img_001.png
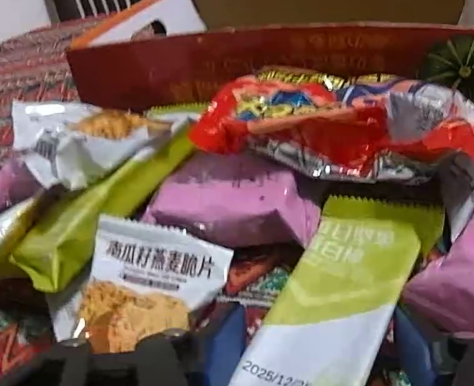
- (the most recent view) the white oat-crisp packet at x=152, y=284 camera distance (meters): 0.188
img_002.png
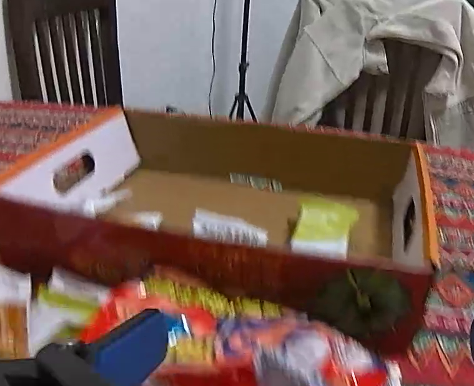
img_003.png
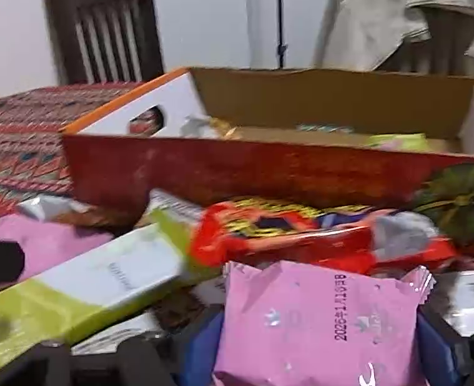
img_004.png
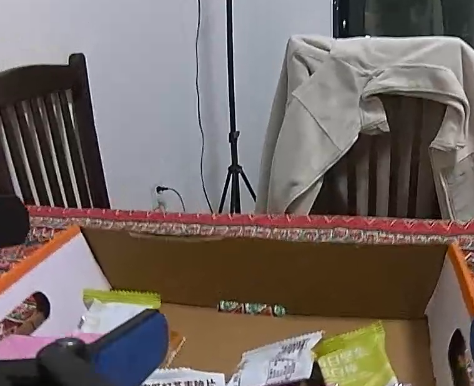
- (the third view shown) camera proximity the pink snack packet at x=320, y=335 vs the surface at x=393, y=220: pink snack packet at x=320, y=335
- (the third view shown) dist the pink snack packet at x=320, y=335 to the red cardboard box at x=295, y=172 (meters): 0.169
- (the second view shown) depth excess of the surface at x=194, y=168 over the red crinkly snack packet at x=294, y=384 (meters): 0.328
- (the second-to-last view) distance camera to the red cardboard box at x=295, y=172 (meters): 0.282
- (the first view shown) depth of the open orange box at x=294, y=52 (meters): 0.282
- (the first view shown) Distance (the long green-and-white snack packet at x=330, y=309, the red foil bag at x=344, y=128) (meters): 0.093
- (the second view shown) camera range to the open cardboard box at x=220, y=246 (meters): 0.268
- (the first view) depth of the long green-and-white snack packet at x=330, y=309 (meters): 0.158
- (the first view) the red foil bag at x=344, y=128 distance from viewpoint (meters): 0.214
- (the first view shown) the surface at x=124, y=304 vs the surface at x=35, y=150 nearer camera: surface at x=124, y=304
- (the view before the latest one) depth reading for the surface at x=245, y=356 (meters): 0.119
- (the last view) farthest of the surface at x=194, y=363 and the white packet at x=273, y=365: surface at x=194, y=363
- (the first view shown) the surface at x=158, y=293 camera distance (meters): 0.184
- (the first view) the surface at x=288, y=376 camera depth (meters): 0.138
